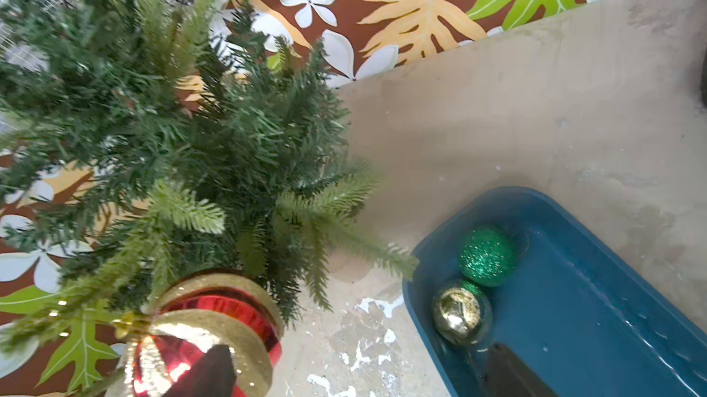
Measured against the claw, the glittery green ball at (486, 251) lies right.
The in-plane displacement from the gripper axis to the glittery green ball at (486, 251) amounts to 0.123m to the right and 0.100m down.
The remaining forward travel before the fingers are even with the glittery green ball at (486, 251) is 0.180m.
